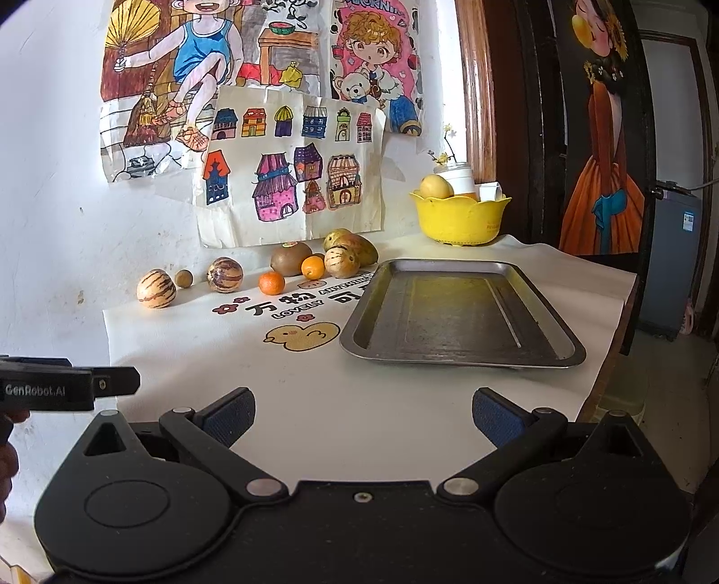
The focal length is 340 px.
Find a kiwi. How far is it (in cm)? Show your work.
Pixel: (288, 258)
Endpoints: (275, 249), (301, 264)
Apparent size = sqrt((301 - 275)^2 + (264 - 249)^2) = 30 px
Actual size ≈ 4.4 cm
Distance = focal length * actual size / apparent size = 340 * 4.4 / 30 = 49.9 cm
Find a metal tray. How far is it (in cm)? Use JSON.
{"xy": [420, 311], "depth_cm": 35.5}
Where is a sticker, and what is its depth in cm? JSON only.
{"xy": [298, 339], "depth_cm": 30.4}
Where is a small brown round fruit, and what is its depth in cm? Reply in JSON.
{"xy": [225, 274], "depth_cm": 40.4}
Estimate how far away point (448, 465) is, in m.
0.162
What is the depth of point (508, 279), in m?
0.442
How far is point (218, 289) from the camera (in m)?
0.410
